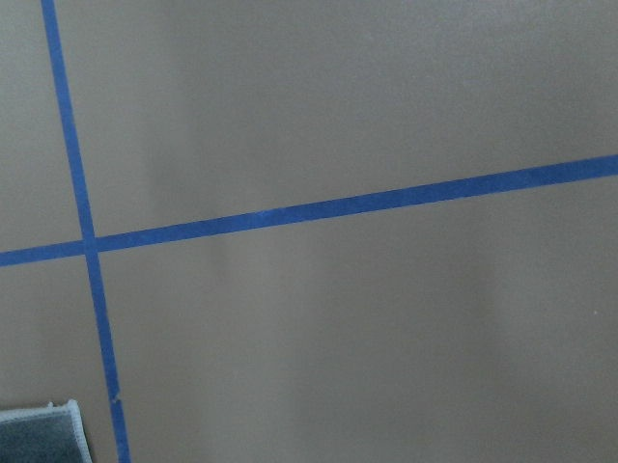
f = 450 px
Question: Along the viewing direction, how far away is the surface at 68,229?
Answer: Maybe 30.0 cm.

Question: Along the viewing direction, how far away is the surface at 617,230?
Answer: Maybe 22.7 cm.

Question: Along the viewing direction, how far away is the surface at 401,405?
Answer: Maybe 25.8 cm.

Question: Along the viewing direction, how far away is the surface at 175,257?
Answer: Maybe 28.3 cm.

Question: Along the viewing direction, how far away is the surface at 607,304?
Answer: Maybe 23.1 cm.

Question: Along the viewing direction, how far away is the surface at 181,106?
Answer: Maybe 27.7 cm.

